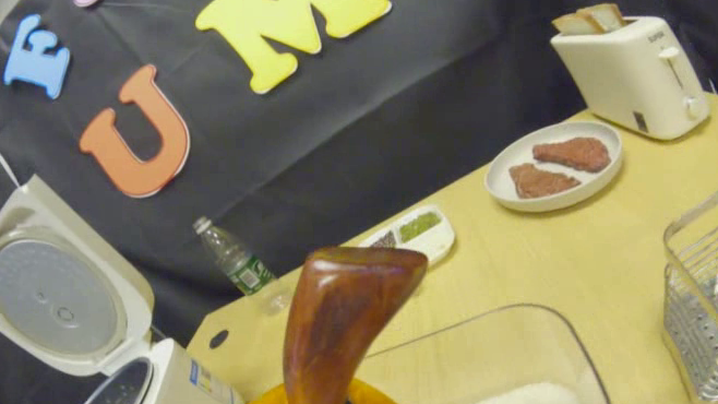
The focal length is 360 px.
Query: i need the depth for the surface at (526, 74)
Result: Around 60.9 centimeters.
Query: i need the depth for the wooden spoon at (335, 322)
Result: Around 7.9 centimeters.
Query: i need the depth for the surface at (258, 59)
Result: Around 64.0 centimeters.
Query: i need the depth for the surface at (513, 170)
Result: Around 48.3 centimeters.
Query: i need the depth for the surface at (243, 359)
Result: Around 47.5 centimeters.
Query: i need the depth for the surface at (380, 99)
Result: Around 65.1 centimeters.
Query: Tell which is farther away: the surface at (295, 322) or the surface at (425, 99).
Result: The surface at (425, 99).
